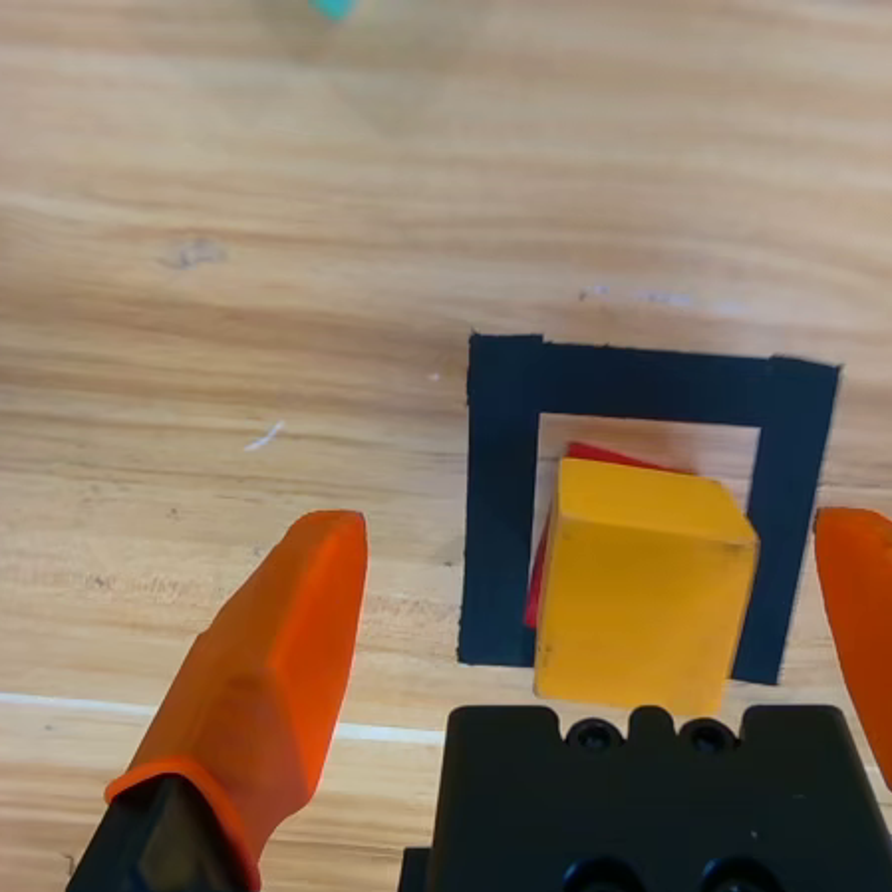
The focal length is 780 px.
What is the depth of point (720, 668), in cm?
15.5
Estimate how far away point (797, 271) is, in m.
0.206
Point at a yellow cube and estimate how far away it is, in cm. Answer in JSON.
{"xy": [652, 547], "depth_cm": 14.7}
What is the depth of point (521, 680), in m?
0.249
